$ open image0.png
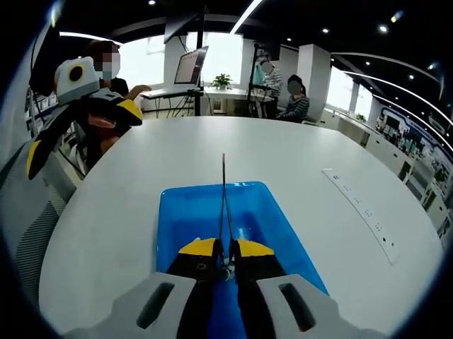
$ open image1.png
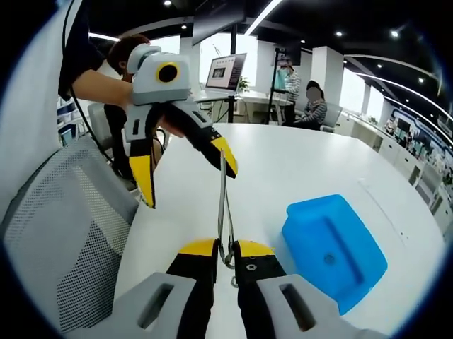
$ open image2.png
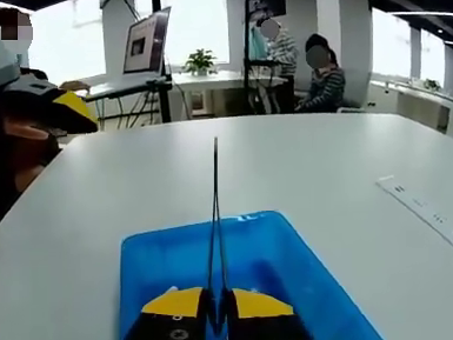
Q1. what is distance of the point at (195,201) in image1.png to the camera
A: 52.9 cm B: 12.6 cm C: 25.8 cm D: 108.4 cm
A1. C

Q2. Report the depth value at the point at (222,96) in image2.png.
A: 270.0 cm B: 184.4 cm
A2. A

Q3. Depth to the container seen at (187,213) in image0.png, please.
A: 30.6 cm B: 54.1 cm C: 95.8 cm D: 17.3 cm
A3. D

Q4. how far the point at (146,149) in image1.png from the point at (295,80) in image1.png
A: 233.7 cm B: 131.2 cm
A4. A

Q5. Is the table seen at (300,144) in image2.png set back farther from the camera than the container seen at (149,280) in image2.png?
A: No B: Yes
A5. B

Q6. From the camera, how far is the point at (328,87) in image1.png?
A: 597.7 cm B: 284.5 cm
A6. B

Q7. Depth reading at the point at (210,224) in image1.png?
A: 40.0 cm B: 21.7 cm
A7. B

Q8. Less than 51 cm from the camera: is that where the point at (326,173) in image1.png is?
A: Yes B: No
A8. A

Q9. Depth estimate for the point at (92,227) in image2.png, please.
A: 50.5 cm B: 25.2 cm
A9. B

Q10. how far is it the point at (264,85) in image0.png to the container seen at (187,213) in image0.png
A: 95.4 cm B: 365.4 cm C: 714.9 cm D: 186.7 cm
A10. D

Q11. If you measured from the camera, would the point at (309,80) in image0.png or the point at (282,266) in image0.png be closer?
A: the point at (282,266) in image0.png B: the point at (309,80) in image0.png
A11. A

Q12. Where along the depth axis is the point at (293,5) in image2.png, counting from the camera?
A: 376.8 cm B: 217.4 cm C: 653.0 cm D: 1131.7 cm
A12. A

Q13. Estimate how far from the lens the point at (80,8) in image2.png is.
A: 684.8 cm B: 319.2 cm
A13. B

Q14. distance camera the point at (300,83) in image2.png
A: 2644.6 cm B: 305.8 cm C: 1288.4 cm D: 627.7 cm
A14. B

